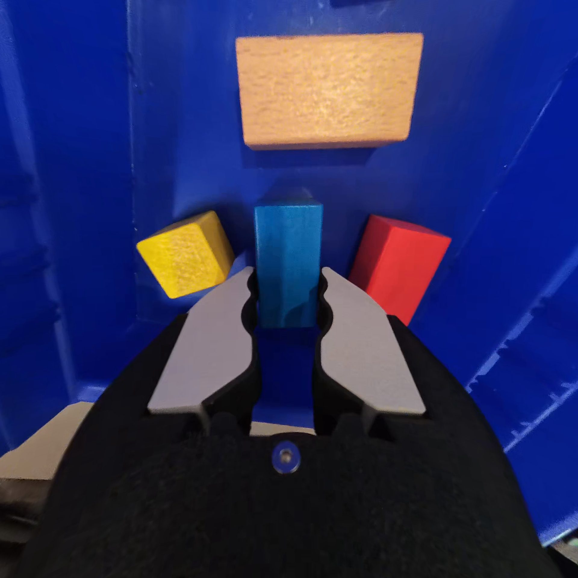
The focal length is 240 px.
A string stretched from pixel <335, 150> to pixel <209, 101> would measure 61 mm.
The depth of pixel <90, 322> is 116 mm.
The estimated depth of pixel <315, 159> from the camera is 120 mm.
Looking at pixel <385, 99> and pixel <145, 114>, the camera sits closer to pixel <385, 99>.
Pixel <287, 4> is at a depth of 95 mm.
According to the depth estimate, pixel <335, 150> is 118 mm from the camera.
